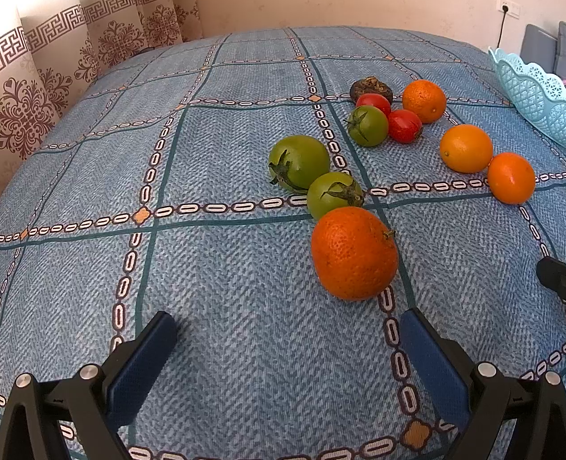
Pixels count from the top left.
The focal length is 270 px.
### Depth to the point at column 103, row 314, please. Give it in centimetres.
11.1 cm

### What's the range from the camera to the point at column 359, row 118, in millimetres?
167 mm

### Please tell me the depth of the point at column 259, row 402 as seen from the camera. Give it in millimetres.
90 mm

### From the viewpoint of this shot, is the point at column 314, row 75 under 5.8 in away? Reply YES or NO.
NO

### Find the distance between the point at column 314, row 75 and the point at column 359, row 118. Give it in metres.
0.137 m

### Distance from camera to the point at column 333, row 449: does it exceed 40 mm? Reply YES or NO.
YES

